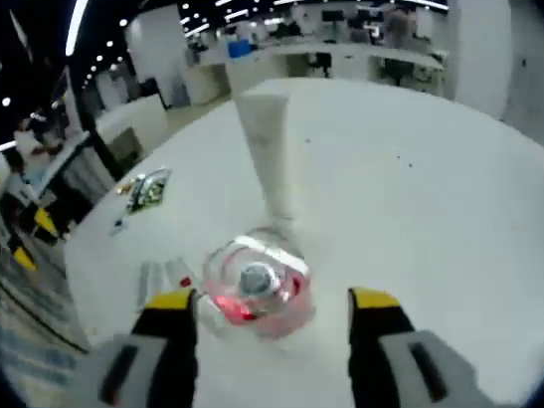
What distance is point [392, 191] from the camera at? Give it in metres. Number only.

0.296

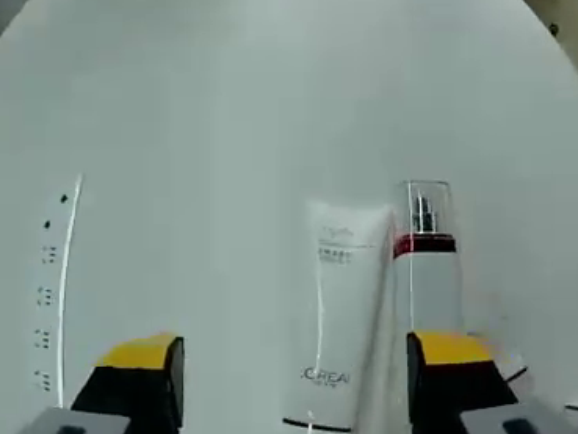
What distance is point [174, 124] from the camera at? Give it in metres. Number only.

0.291

